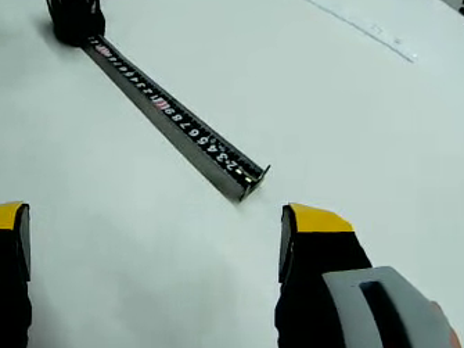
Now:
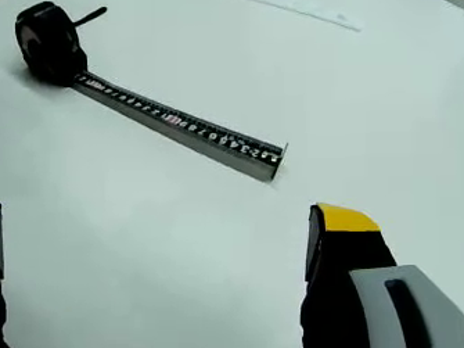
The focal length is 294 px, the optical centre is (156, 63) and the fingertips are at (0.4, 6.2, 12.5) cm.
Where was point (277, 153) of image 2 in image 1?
[255, 174]
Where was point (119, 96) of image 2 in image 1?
[121, 66]
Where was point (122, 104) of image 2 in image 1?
[120, 75]
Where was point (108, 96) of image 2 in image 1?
[111, 64]
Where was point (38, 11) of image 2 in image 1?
out of view
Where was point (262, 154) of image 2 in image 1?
[238, 169]
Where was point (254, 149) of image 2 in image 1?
[231, 160]
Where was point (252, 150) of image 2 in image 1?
[229, 161]
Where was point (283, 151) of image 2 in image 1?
[263, 173]
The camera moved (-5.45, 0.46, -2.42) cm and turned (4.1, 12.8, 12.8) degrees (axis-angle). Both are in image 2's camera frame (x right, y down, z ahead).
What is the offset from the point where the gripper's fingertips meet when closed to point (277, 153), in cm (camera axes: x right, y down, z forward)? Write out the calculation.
Same point in image 1: (255, 174)
Lens distortion: large, but it has little effect on this depth
With the camera's turn undone = (255, 174) rotated by (-4.1, -12.8, -12.8) degrees = (211, 174)
Disparity in x = 211 - 277 = -66 px
Pixels from centre = 211 - 156 = 55 px
Depth = (focal length * move right - pixels from centre * move ahead) / disparity = (294 * (-5.45) - 55 * (-2.42)) / (-66) = (-1602.3 - (-133.1)) / (-66) = -1469.2 / (-66) = 22.3 cm
Right of the camera ~ 10.1 cm
Down from the camera ~ 7.5 cm
From the fingertips = (right, down, depth) - fingertips = (10.1, 7.5, 22.3) - (0.4, 6.2, 12.5) = (9.7, 1.3, 9.8) cm
If I closed now, would that point be between the fingertips? no
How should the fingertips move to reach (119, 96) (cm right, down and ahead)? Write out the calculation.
Same point in image 1: (121, 66)
Lens distortion: small
With the camera's turn undone = (121, 66) rotated by (-4.1, -12.8, -12.8) degrees = (56, 103)
Disparity in x = 56 - 119 = -63 px
Pixels from centre = 56 - 156 = -100 px
Depth = (focal length * move right - pixels from centre * move ahead) / disparity = (294 * (-5.45) - (-100) * (-2.42)) / (-63) = (-1602.3 - 242) / (-63) = -1844.3 / (-63) = 29.3 cm
Right of the camera = (x - centre x) * depth / focal length = (119 - 156) * 29.3 / 294 = -3.7 cm
Down from the camera = (y - centre y) * depth / focal length = (96 - 63) * 29.3 / 294 = 3.3 cm
From the fingertips = (right, down, depth) - fingertips = (-3.7, 3.3, 29.3) - (0.4, 6.2, 12.5) = (-4.1, -2.9, 16.8) cm
If I closed now, would that point be between the fingertips? no
